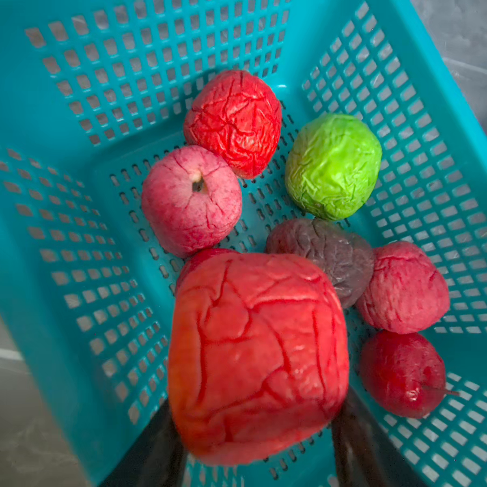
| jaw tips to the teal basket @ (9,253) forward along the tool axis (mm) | 23 |
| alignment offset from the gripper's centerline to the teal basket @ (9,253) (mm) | 92 to the left, 39 up |
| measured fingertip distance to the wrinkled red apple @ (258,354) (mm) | 34 |
